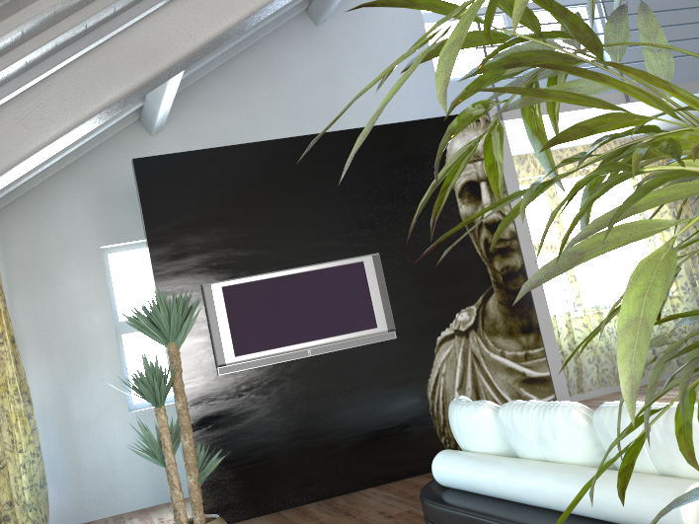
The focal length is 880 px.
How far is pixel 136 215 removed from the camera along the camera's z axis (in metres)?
7.72

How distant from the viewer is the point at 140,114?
7.75 meters

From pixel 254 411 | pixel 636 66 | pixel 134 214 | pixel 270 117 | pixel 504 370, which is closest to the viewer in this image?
pixel 254 411

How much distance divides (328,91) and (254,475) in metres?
3.95

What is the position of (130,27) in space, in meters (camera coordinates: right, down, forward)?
(-1.18, -1.27, 4.60)

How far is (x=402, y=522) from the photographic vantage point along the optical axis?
199 inches

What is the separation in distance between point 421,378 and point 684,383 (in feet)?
19.0

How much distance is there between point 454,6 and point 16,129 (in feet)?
12.8

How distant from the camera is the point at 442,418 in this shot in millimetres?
6545

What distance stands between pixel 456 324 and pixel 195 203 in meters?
2.15

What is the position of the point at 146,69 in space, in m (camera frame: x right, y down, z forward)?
(-1.09, -1.03, 4.59)

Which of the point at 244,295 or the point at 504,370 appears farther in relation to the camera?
the point at 504,370

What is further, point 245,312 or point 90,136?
point 90,136

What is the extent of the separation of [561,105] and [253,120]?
2.80 m

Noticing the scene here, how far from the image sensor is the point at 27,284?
7350 millimetres

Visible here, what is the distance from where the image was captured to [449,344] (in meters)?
6.64

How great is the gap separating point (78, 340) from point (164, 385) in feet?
10.1

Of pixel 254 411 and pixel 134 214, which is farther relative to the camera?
pixel 134 214

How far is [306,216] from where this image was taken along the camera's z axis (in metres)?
6.44

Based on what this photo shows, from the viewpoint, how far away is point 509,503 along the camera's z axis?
2.68 meters

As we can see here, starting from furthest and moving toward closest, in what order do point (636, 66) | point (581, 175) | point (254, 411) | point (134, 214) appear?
point (581, 175)
point (636, 66)
point (134, 214)
point (254, 411)

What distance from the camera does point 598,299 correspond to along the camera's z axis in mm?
14060

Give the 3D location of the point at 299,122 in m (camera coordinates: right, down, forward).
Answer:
(-0.48, -1.33, 8.31)
